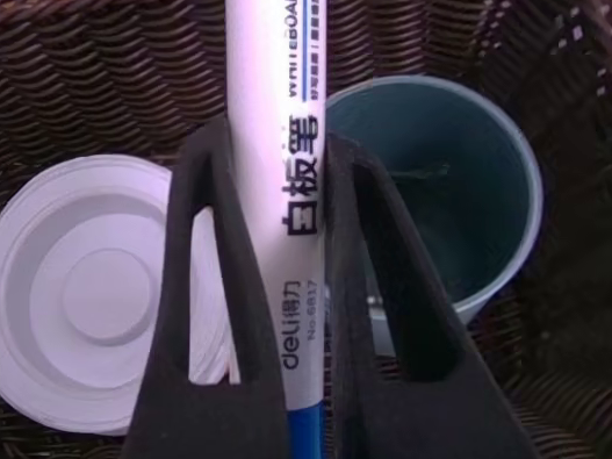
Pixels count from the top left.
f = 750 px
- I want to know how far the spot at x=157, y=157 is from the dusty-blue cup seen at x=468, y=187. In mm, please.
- 148 millimeters
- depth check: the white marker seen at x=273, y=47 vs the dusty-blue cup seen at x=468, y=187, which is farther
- the dusty-blue cup
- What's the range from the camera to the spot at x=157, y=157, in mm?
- 347 millimeters
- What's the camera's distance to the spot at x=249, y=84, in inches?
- 4.6 inches
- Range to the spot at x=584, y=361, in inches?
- 10.8 inches
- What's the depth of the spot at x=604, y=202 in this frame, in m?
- 0.254 meters
